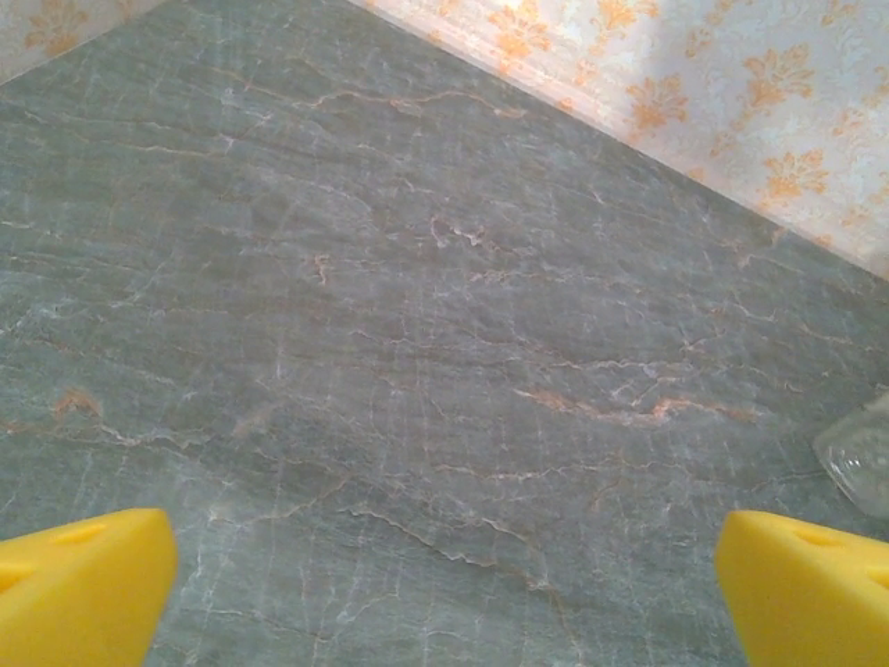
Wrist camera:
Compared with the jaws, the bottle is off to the right.
